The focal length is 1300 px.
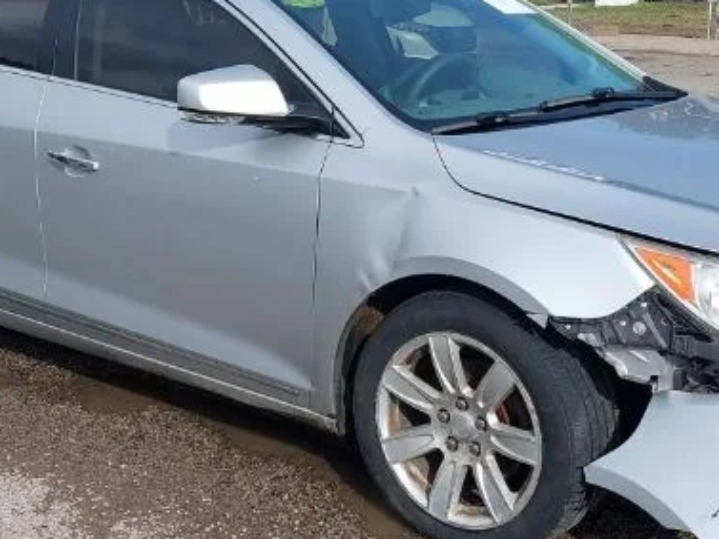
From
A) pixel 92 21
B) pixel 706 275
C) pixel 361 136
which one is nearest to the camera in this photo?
pixel 706 275

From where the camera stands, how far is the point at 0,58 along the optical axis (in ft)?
15.7

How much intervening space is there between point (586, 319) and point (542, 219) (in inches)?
11.8

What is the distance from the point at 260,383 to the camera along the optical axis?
4.05 m

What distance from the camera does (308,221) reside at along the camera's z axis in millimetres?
3796

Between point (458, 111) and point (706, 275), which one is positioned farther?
point (458, 111)

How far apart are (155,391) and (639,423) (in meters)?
2.30

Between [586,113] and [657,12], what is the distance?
86.2ft

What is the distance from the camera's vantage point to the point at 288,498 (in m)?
4.10

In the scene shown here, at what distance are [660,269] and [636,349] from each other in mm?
210

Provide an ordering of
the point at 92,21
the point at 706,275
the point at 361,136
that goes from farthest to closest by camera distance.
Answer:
the point at 92,21, the point at 361,136, the point at 706,275

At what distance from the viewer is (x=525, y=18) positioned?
16.0ft

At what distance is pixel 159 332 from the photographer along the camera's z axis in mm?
4290

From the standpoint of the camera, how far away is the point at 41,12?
4.67 m

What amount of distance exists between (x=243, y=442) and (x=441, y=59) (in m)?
1.48

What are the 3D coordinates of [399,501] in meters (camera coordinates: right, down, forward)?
(0.12, 0.67, 3.78)

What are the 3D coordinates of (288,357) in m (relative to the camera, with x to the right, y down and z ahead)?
(-0.21, 0.26, 3.94)

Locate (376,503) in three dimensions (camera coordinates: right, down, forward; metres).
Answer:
(0.06, 0.72, 4.03)

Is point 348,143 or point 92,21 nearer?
point 348,143

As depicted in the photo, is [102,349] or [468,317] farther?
[102,349]

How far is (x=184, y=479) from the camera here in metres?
4.26

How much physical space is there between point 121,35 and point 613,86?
5.66ft

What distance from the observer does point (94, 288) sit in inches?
175
